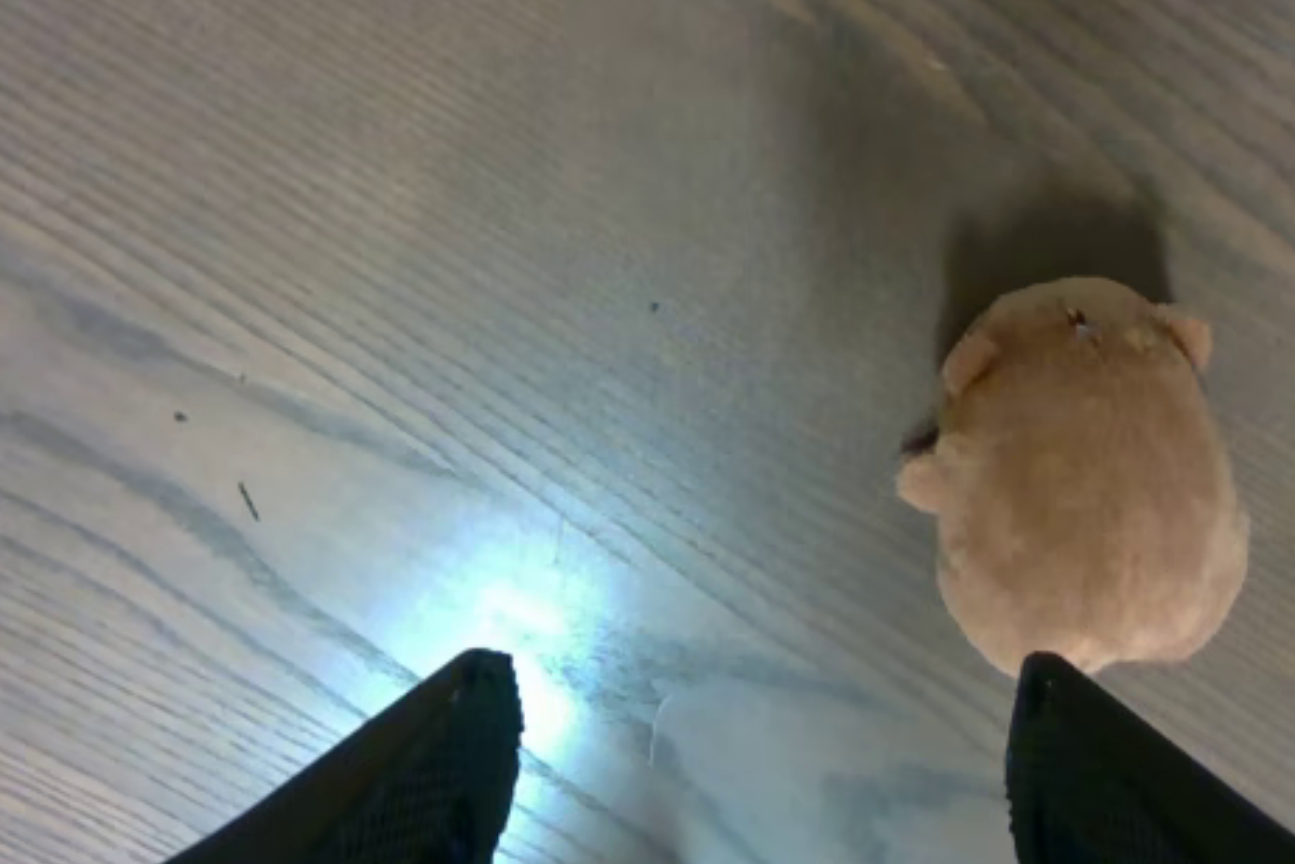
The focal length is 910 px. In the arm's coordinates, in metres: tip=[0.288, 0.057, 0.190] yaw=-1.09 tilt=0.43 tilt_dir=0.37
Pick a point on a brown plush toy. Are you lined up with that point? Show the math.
Brown plush toy: pixel (1074, 486)
Where the gripper would land: (714, 464)
Offset right in the picture: about 0.086 m
Offset up in the picture: about 0.005 m (as if seen from straight overhead; perspective puts the point's pixel below the landing spot)
Picture right, in the arm's axes = (cos(yaw), sin(yaw)) = (cos(-1.09), sin(-1.09)) = (0.462, -0.887)
Picture up, in the arm's axes = (-sin(yaw), cos(yaw)) = (0.887, 0.462)
Move = offset right * picture right + offset up * picture up = 0.086 * (0.462, -0.887) + 0.005 * (0.887, 0.462) = (0.044, -0.074) m
Target = tip + move = (0.288, 0.057) + (0.044, -0.074) = (0.332, -0.017) m
Length of the move = sqrt(0.044^2 + (-0.074)^2) = 0.086 m
Lined up (within 0.02 m)? 0.086 >= 0.02, so no
